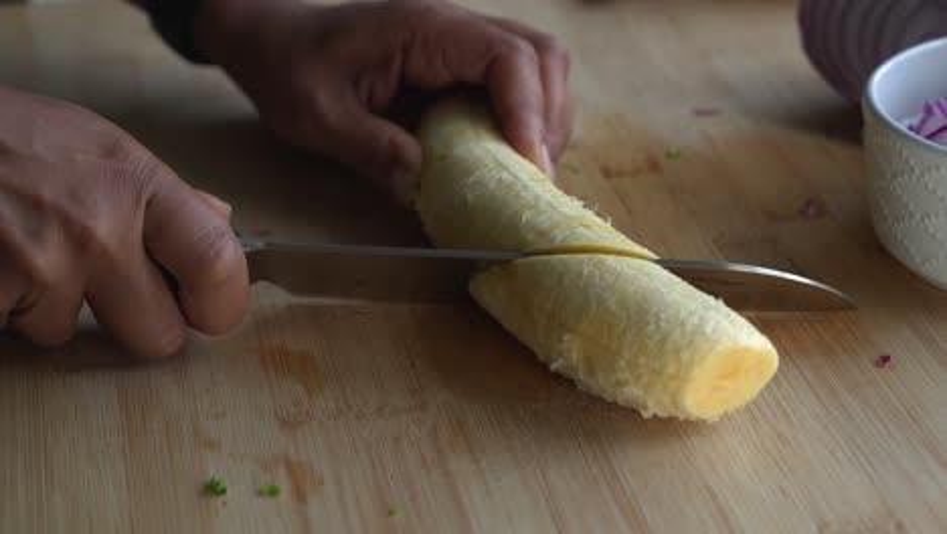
Prompt: I'm about to grab the cut plantain piece. How wide is it?
A: 66 mm B: 44 mm
Response: B

Prompt: how far is the cut plantain piece at column 581, row 282 from the knife at column 458, row 265 in real life
A: 47 mm B: 22 mm
Response: A

